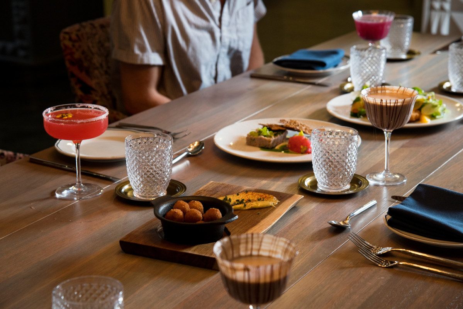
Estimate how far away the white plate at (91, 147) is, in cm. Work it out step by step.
Edges: (54, 146), (137, 132)
Actual span ≈ 14.4 cm
Span in the image = sqrt((137 - 54)^2 + (146 - 132)^2) = 84 px
Focal length ≈ 990 px
Depth = focal length * actual span / span in the image = 990 * 14.4 / 84 = 169.7 cm
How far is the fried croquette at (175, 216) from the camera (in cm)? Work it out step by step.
Edges: (165, 215), (183, 215)
Actual span ≈ 2.5 cm
Span in the image = 183 - 165 = 18 px
Depth = focal length * actual span / span in the image = 990 * 2.5 / 18 = 137.5 cm
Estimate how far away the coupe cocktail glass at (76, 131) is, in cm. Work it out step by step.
Edges: (75, 103), (75, 200)
Actual span ≈ 15.0 cm
Span in the image = 200 - 103 = 97 px
Depth = focal length * actual span / span in the image = 990 * 15.0 / 97 = 153.1 cm
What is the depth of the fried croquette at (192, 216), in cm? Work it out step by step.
Edges: (184, 216), (202, 216)
Actual span ≈ 2.5 cm
Span in the image = 202 - 184 = 18 px
Depth = focal length * actual span / span in the image = 990 * 2.5 / 18 = 137.5 cm
